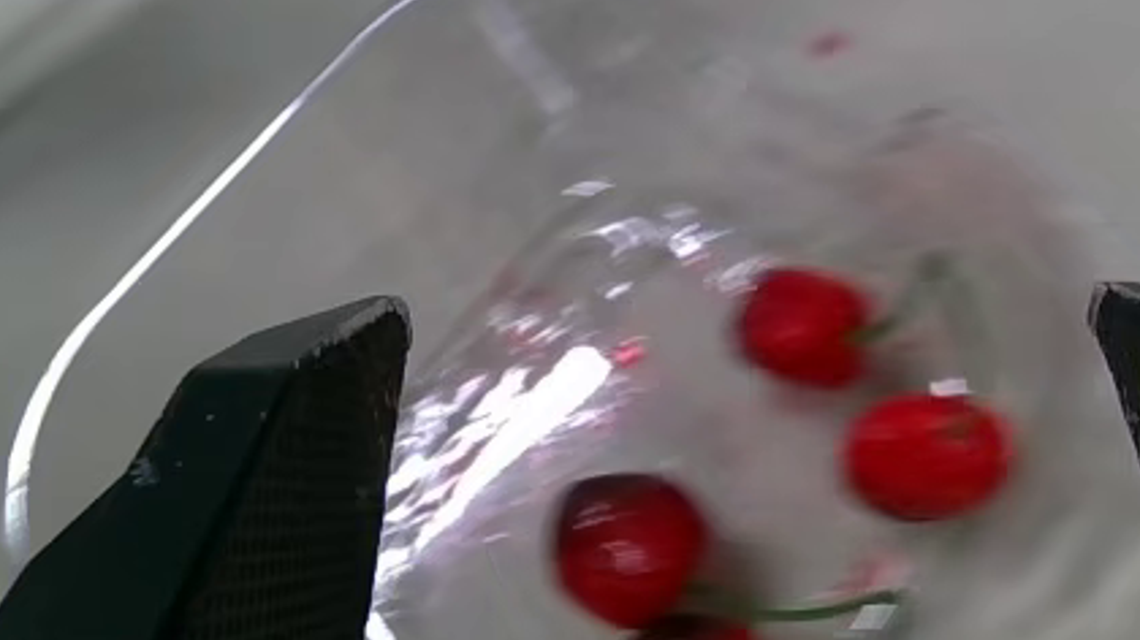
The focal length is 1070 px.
What gripper opening do I need for the red cherry at pixel (633,538) (inches)? Answer in JSON. Answer: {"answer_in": 1.1}
